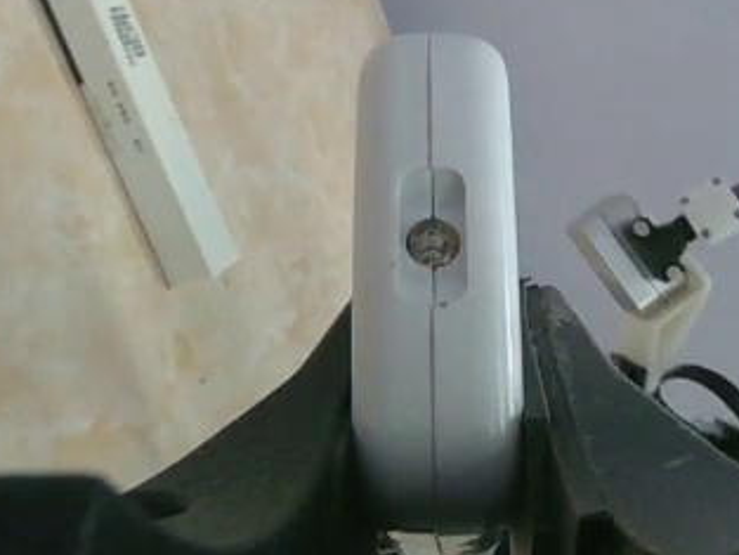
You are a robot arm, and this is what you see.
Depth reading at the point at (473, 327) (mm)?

102

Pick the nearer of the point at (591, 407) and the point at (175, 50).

point at (591, 407)

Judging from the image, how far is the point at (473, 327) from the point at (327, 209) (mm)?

550

